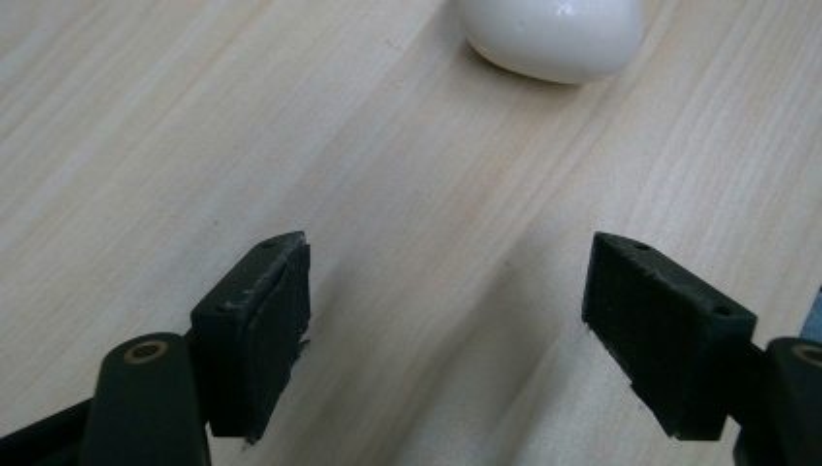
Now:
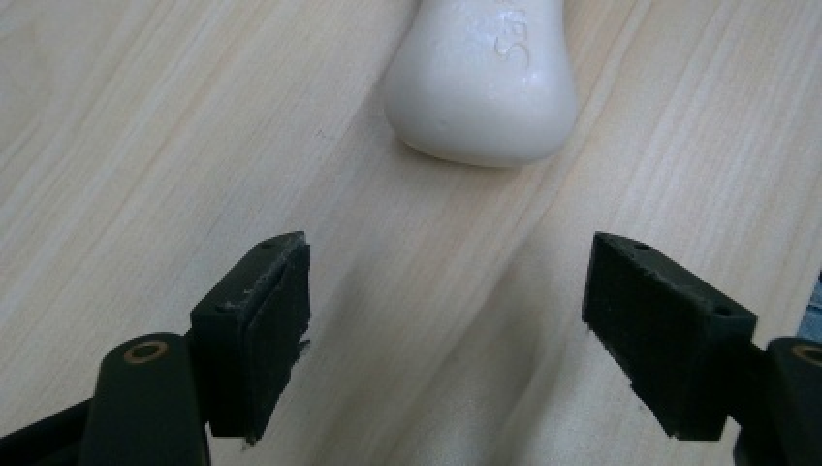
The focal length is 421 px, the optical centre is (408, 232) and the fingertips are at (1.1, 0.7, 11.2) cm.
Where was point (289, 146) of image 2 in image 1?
[356, 51]
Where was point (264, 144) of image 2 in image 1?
[331, 47]
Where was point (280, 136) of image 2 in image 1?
[347, 41]
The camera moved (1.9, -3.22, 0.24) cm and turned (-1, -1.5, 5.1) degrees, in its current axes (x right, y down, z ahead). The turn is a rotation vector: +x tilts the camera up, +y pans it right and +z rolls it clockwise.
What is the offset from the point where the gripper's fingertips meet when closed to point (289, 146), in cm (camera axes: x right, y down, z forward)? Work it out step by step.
In image 1: (356, 51)
Lens distortion: small
Corrected for the turn = (356, 51) rotated by (1, 1.5, -5.1) degrees = (351, 48)
Disparity in y = 48 - 146 = -98 px
Pixels from centre = 48 - 232 = -184 px
Depth = (focal length * move down - pixels from centre * move ahead) / disparity = (421 * (-3.22) - (-184) * 0.24) / (-98) = (-1355.62 - (-44.16)) / (-98) = -1311.46 / (-98) = 13.4 cm
Right of the camera = (x - centre x) * depth / focal length = (289 - 408) * 13.4 / 421 = -3.8 cm
Down from the camera = (y - centre y) * depth / focal length = (146 - 232) * 13.4 / 421 = -2.7 cm
From the fingertips = (right, down, depth) - fingertips = (-3.8, -2.7, 13.4) - (1.1, 0.7, 11.2) = (-4.9, -3.4, 2.2) cm
Would closing now pinch that exact spot? no
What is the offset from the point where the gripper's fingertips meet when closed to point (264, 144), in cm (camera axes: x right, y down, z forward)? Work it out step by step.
In image 1: (331, 47)
Lens distortion: small
Corrected for the turn = (331, 47) rotated by (1, 1.5, -5.1) degrees = (325, 46)
Disparity in y = 46 - 144 = -98 px
Pixels from centre = 46 - 232 = -186 px
Depth = (focal length * move down - pixels from centre * move ahead) / disparity = (421 * (-3.22) - (-186) * 0.24) / (-98) = (-1355.62 - (-44.64)) / (-98) = -1310.98 / (-98) = 13.4 cm
Right of the camera = (x - centre x) * depth / focal length = (264 - 408) * 13.4 / 421 = -4.6 cm
Down from the camera = (y - centre y) * depth / focal length = (144 - 232) * 13.4 / 421 = -2.8 cm
From the fingertips = (right, down, depth) - fingertips = (-4.6, -2.8, 13.4) - (1.1, 0.7, 11.2) = (-5.7, -3.5, 2.2) cm
Would closing now pinch that exact spot? no
